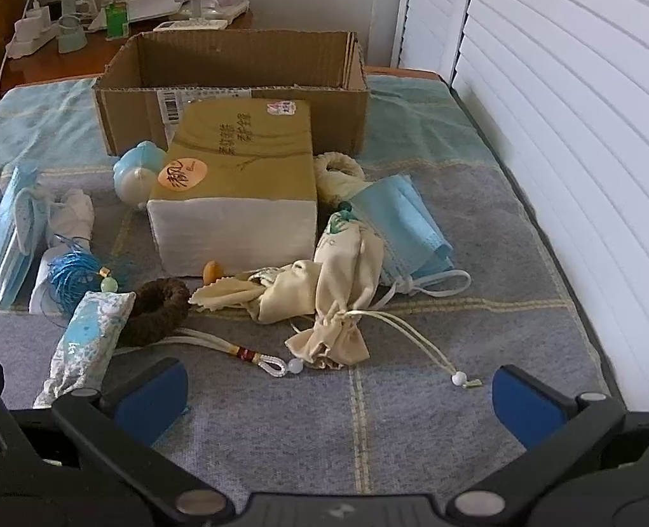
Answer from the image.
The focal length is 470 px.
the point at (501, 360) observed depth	251 mm
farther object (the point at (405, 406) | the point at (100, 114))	the point at (100, 114)
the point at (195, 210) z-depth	253 mm
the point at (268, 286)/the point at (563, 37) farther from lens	the point at (563, 37)
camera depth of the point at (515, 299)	286 mm
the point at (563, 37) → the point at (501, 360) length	247 mm
